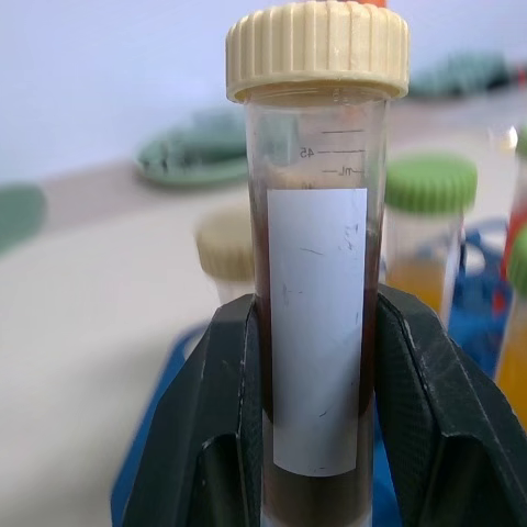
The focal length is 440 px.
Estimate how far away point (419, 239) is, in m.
0.17
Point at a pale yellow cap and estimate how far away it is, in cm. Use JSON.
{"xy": [349, 43], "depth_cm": 6.6}
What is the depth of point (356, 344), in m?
0.08
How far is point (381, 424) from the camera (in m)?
0.08
